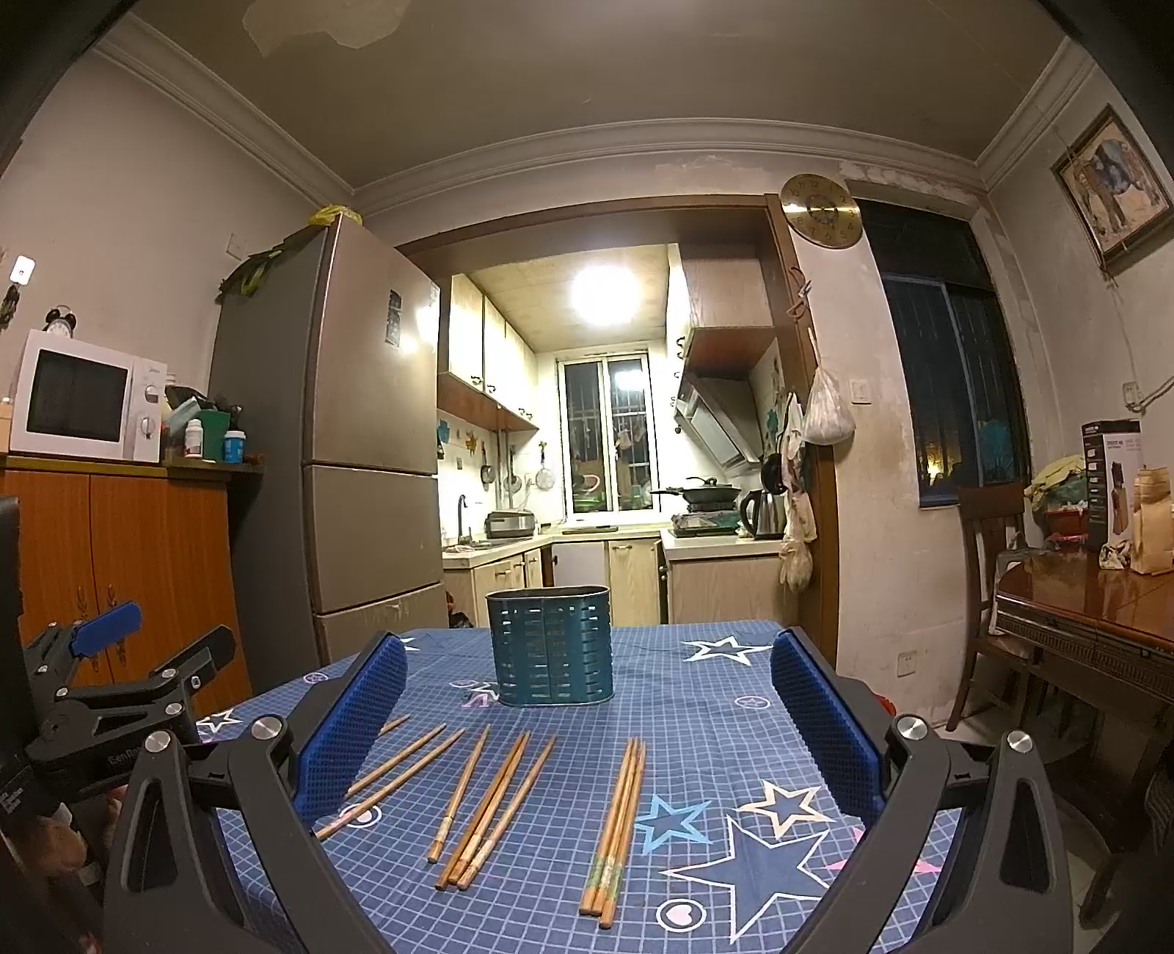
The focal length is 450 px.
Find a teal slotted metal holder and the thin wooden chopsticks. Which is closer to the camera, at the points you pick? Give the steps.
Teal slotted metal holder: at (551, 646), depth ≈ 52.0 cm
Thin wooden chopsticks: at (609, 827), depth ≈ 26.5 cm
Compare the depths: 26.5 < 52.0
Closer to the camera: thin wooden chopsticks
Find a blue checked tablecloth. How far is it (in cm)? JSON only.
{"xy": [720, 704], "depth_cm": 46.4}
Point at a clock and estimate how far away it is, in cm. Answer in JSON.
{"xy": [821, 209], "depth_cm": 133.2}
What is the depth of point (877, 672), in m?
1.301
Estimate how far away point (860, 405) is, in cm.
133.5
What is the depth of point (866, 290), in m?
1.334
